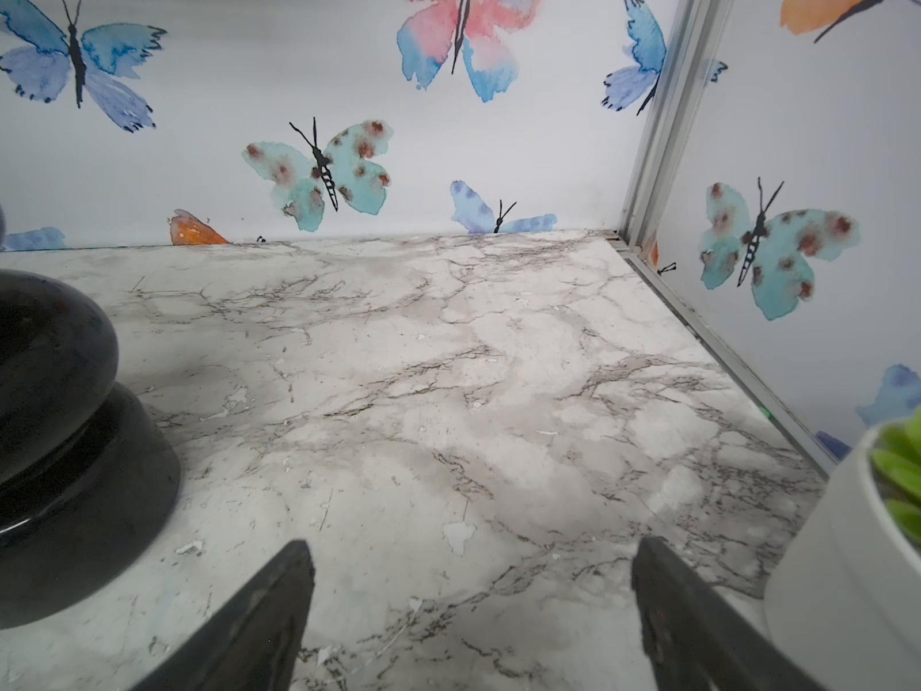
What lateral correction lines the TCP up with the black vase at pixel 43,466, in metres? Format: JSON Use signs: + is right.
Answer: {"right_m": -0.147}
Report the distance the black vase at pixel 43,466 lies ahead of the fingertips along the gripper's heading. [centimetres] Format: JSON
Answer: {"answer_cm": 3.8}
